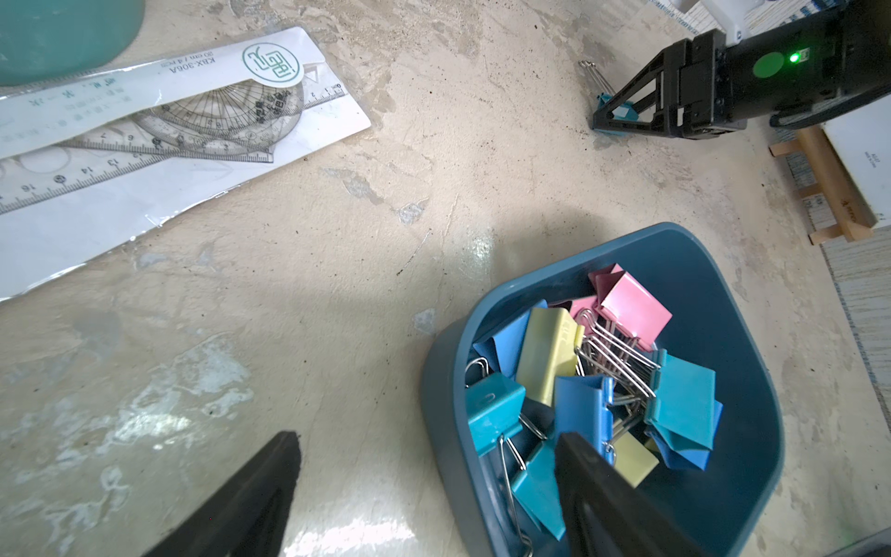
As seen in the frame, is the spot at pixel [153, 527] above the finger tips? no
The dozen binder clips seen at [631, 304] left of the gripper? no
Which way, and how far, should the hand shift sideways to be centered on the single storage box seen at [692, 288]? right: 19.2 centimetres
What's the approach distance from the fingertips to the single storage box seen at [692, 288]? about 13.9 centimetres
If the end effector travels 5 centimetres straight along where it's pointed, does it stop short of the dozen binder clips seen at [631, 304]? yes
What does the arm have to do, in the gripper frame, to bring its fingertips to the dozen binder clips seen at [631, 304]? right: 13.6 centimetres, down: 2.8 centimetres, forward: 11.9 centimetres
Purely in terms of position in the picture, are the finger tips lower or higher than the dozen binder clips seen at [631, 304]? lower
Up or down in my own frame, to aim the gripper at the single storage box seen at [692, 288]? down
